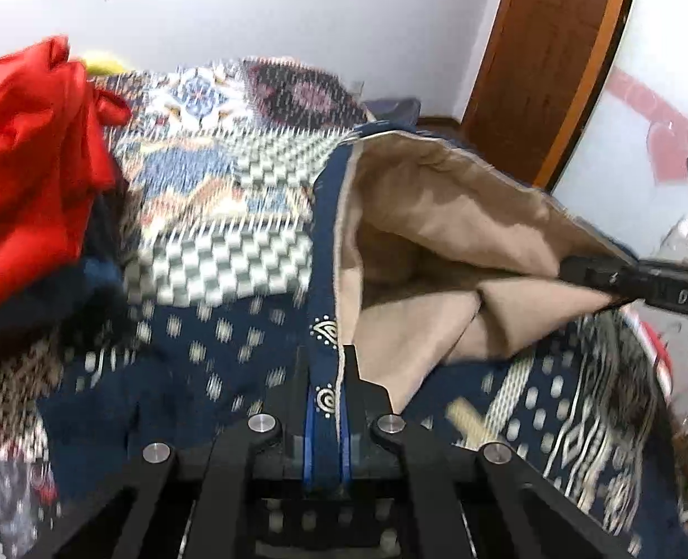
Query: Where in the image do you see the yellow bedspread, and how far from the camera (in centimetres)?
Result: I can't see the yellow bedspread here.
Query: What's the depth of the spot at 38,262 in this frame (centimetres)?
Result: The camera is 11.7 cm from the spot at 38,262.
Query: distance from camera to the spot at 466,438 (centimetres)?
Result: About 19.2 cm.
